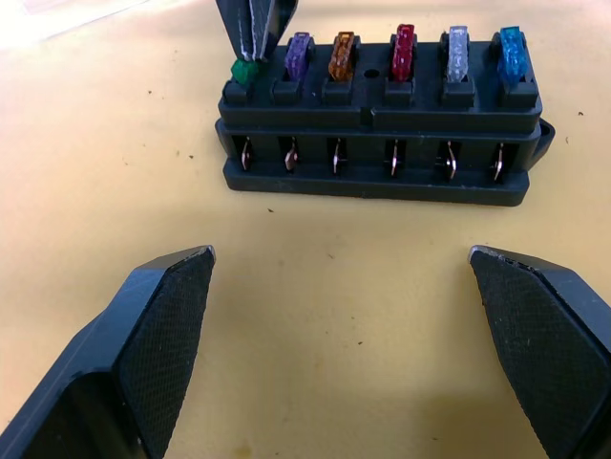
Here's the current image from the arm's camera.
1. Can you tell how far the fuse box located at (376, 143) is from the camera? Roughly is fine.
4 in
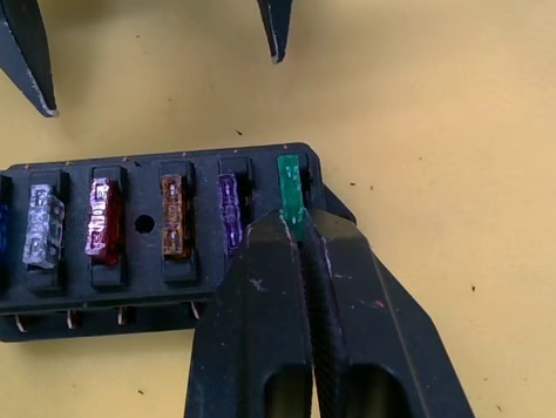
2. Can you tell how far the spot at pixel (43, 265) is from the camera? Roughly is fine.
4 in
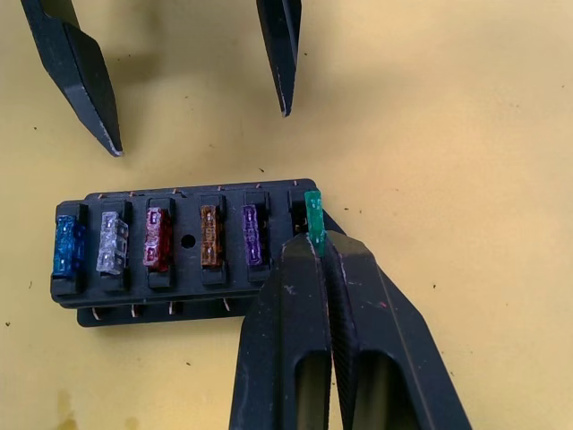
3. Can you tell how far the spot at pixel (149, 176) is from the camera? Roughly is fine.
6 in
